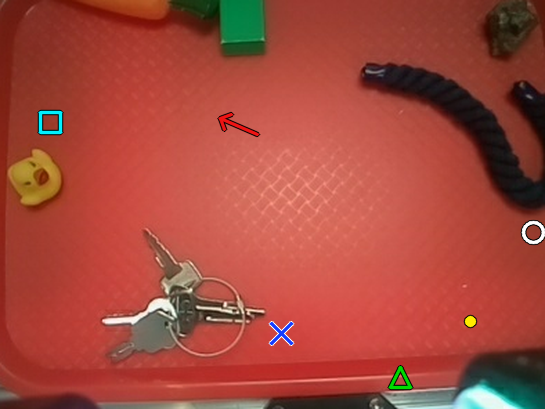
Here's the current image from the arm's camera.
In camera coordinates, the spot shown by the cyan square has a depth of 313 mm.
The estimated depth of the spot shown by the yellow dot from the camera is 278 mm.
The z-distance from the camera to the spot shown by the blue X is 280 mm.
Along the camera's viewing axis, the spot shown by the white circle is 289 mm out.
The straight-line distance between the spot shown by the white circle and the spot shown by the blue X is 178 mm.
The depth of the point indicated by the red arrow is 310 mm.
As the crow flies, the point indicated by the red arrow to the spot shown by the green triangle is 201 mm.
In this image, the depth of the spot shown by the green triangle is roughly 259 mm.
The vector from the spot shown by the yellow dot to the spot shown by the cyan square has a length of 305 mm.
